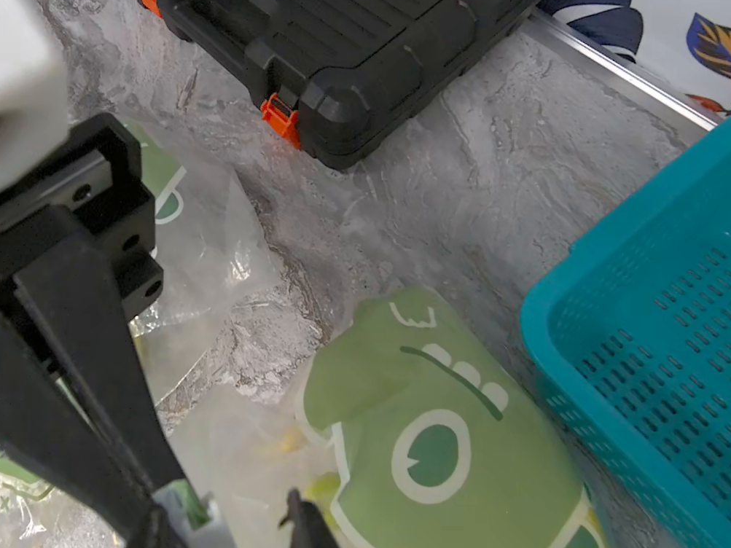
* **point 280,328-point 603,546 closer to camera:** point 603,546
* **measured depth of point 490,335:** 42 cm
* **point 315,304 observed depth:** 41 cm
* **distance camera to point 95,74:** 48 cm
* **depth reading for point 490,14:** 47 cm
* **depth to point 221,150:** 46 cm
